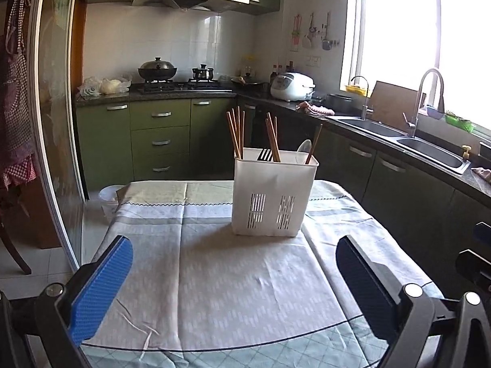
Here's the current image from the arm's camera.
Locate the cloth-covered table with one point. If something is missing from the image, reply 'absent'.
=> (228, 292)
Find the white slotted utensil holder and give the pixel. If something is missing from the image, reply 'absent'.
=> (274, 194)
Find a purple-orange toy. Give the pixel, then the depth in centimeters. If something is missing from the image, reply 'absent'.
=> absent
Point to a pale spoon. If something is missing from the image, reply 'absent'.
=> (303, 147)
